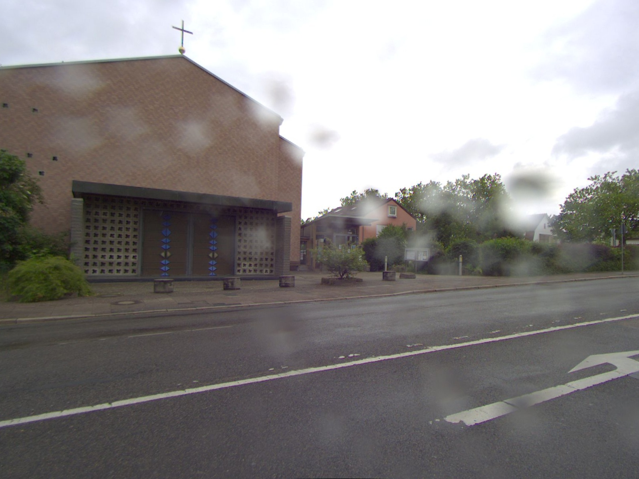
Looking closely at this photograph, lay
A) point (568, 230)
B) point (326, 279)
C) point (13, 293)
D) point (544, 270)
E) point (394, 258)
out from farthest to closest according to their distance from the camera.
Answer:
point (568, 230) → point (394, 258) → point (544, 270) → point (326, 279) → point (13, 293)

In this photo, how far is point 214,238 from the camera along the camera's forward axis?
802 inches

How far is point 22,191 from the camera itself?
17529 millimetres

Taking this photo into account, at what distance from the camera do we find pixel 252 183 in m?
25.0

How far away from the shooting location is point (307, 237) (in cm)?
3062

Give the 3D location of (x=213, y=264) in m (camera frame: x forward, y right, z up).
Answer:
(20.27, -5.31, -1.22)

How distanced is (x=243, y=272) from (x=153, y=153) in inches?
322

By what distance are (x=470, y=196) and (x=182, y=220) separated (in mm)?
57166

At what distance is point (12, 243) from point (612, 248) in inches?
1376

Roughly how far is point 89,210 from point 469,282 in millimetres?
16553

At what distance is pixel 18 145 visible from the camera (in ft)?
63.6

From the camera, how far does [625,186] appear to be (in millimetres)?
47796

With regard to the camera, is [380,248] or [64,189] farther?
[380,248]

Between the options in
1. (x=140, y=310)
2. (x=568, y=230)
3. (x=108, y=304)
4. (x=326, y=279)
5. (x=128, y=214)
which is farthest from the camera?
(x=568, y=230)

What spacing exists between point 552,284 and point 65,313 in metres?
16.2

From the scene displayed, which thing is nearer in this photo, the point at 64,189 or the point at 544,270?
the point at 64,189

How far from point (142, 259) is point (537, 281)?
18228 mm

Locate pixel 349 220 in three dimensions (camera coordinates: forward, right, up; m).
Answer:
(29.22, 2.25, 1.35)

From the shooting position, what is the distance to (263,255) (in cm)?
2148

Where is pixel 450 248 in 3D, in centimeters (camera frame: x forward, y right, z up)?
(2455, 835, -57)

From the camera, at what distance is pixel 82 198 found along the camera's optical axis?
17502 millimetres

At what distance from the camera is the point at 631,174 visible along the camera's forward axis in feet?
160

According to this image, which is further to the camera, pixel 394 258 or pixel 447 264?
pixel 394 258
